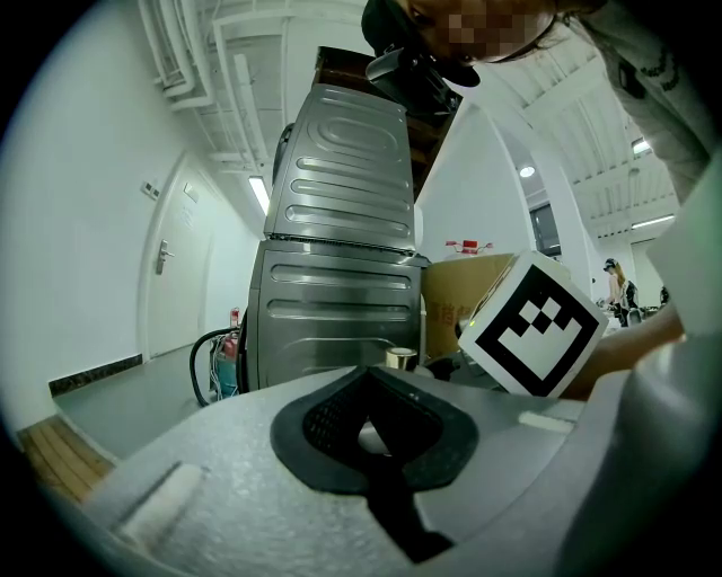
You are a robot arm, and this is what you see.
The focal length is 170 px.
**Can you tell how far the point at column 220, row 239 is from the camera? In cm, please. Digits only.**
204.6

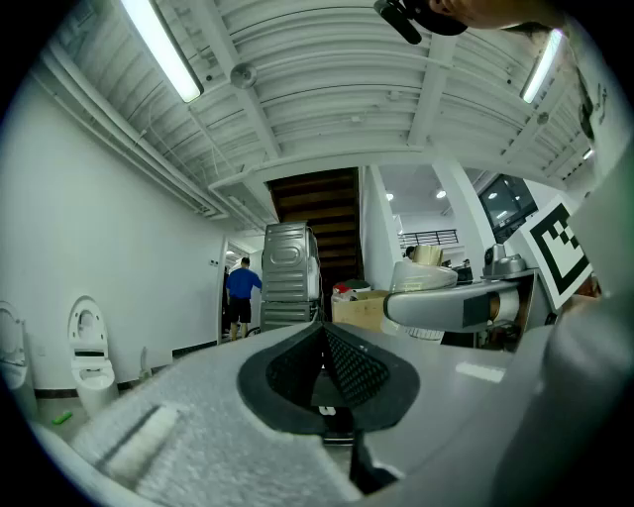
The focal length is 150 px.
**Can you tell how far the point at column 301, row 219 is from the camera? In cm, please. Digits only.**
223.5

